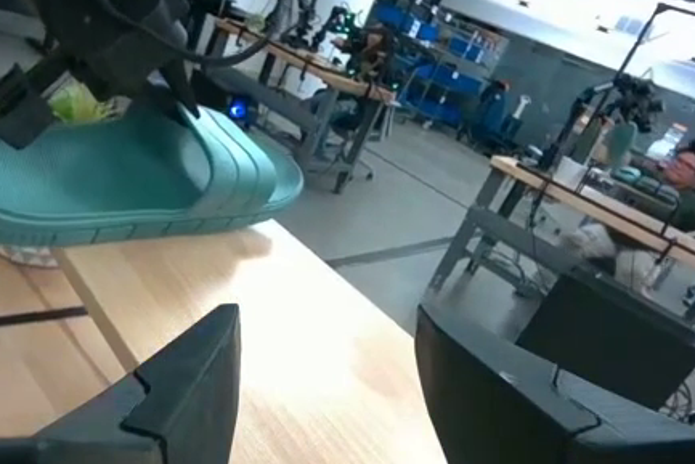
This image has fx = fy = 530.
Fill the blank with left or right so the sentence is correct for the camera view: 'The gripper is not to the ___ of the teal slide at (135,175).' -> left
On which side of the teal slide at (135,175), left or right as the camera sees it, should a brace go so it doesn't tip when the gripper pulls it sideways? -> right
